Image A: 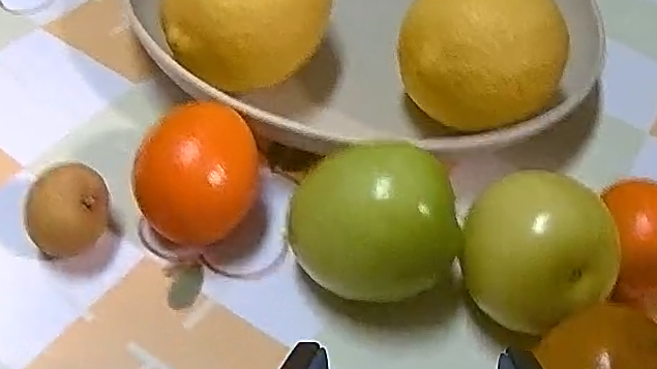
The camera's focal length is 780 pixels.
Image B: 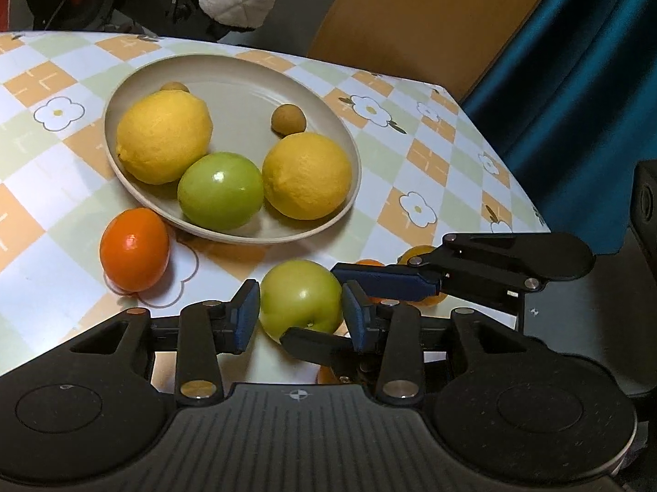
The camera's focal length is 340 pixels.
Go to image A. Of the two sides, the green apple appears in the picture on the right.
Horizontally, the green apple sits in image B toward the left.
